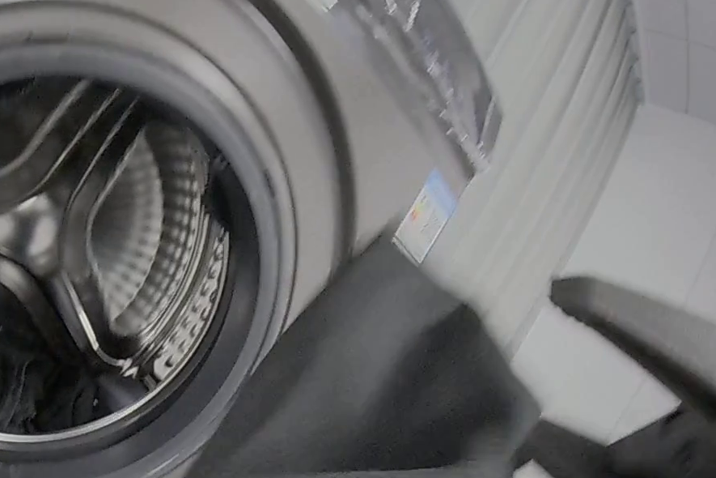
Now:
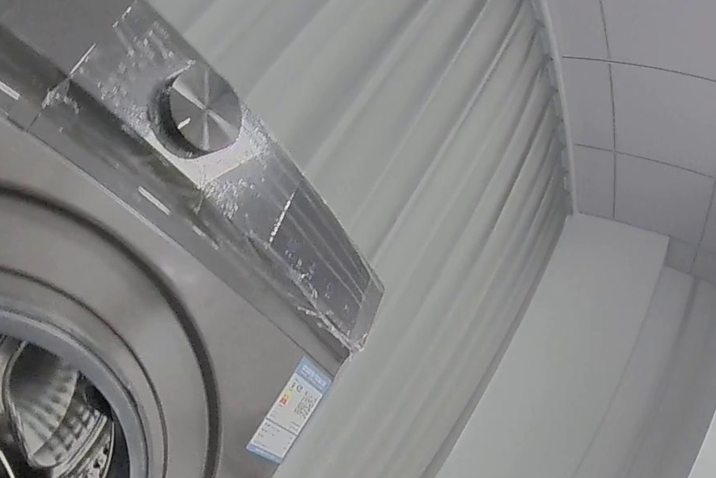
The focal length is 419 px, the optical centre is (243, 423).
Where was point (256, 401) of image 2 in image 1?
[389, 210]
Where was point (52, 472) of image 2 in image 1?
[136, 340]
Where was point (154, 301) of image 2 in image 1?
[292, 72]
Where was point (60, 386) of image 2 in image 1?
[143, 238]
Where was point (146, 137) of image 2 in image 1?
out of view
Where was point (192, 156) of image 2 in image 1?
out of view
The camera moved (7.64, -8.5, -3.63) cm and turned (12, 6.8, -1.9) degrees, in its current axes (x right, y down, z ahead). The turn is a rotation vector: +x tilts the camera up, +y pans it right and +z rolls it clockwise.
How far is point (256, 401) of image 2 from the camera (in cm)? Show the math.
In image 1: (389, 210)
Lens distortion: too large to triangulate
Estimated depth: about 40.3 cm
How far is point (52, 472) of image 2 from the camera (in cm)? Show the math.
In image 1: (136, 340)
Lens distortion: too large to triangulate
Estimated depth: about 63.8 cm
